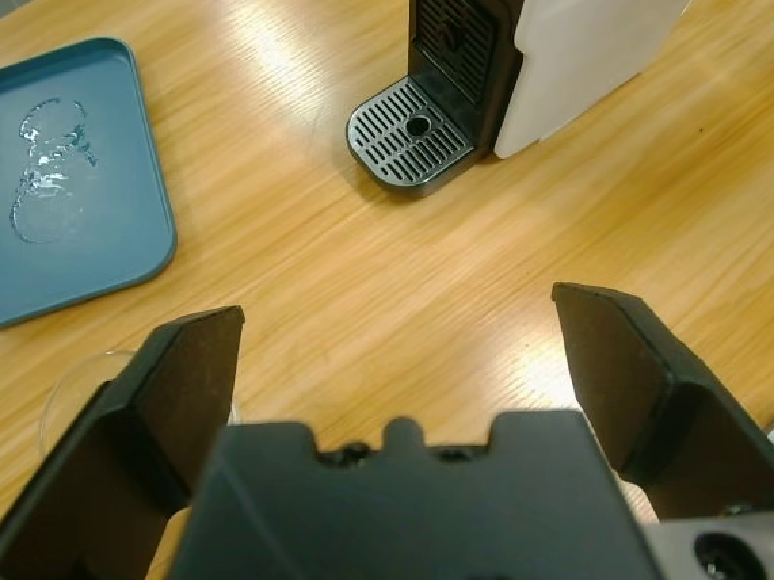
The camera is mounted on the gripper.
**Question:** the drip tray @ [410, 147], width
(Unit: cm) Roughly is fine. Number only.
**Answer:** 9

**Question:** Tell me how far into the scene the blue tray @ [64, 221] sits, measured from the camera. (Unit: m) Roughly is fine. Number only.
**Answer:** 0.31

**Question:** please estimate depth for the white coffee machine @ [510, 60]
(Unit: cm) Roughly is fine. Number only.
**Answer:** 23

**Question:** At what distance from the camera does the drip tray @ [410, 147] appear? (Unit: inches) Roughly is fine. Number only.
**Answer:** 12

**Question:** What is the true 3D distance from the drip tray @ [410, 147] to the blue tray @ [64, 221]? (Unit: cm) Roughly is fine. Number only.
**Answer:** 27

